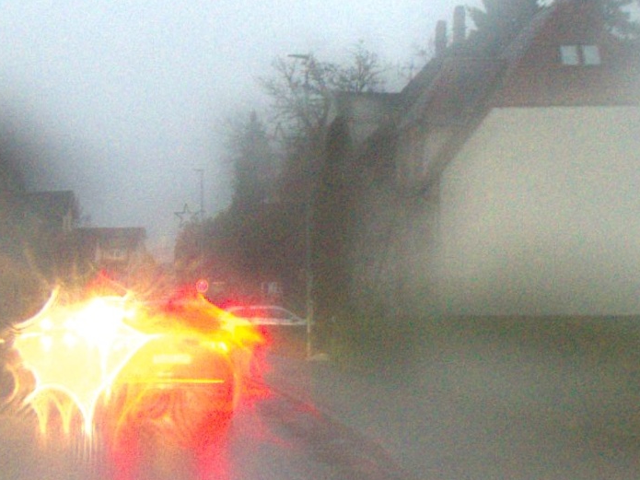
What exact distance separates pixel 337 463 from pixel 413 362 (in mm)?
13290

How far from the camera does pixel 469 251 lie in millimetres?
42691

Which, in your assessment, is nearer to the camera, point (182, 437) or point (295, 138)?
point (182, 437)

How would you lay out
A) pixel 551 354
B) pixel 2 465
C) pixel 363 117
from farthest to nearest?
pixel 363 117 → pixel 551 354 → pixel 2 465

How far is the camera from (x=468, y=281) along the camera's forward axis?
42675 millimetres

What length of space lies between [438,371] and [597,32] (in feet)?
70.2

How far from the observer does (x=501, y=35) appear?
2867 inches

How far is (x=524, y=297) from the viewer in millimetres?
42686

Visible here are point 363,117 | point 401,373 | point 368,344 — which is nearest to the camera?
point 401,373

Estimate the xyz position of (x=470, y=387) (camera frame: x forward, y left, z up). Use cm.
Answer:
(2425, -243, -229)

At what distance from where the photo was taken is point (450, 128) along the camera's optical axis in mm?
44341

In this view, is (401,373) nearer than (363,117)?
Yes

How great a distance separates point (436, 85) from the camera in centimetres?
4567

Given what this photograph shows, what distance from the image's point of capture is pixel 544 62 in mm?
44082

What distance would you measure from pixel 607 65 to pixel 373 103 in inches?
744

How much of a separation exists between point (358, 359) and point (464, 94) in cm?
1327

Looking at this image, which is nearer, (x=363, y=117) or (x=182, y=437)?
(x=182, y=437)

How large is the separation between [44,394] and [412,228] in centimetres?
2802

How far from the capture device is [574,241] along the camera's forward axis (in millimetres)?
42772

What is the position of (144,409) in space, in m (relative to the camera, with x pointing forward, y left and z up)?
(19.72, 2.35, -2.16)

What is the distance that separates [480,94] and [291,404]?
88.2 ft

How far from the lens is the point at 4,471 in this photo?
45.9ft

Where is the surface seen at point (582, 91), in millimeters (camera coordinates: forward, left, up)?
(43300, -7514, 4040)
